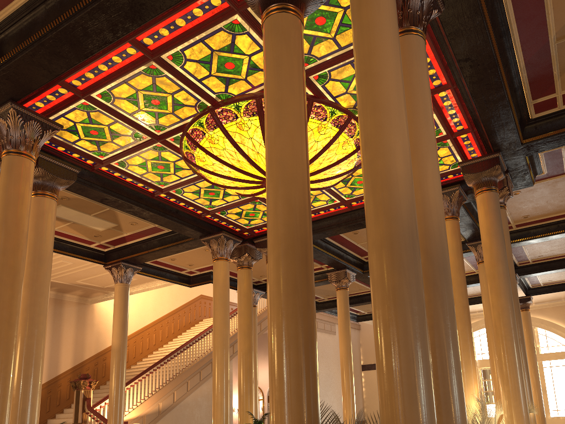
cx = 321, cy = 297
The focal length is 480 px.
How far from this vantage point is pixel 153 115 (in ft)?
21.7

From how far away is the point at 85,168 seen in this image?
779 cm

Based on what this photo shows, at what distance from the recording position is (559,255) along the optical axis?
1453 centimetres

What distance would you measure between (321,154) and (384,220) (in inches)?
166

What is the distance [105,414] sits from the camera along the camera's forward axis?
12.4 metres

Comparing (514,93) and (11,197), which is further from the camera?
(514,93)

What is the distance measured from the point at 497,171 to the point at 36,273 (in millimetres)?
7049

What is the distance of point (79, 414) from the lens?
11668 millimetres

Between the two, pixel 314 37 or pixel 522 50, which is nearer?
pixel 314 37

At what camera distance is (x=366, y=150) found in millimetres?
3343

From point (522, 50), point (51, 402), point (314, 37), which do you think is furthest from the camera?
point (51, 402)

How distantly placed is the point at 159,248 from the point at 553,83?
8.46m

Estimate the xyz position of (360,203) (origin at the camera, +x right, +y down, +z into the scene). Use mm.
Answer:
(795, -1945, 9921)

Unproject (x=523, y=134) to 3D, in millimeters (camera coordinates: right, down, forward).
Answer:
(3119, -2525, 7431)

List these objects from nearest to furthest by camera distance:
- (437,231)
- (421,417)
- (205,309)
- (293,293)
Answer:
(421,417), (293,293), (437,231), (205,309)

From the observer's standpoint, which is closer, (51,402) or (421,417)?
(421,417)

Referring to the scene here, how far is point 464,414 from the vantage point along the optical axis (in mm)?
3622

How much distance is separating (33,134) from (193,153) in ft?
6.85

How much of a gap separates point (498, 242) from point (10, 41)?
6.81 meters

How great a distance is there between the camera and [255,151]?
6846 millimetres

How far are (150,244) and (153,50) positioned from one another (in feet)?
20.8

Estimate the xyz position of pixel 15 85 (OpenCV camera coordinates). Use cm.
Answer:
(-352, -242, 548)

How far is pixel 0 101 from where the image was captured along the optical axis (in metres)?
5.72
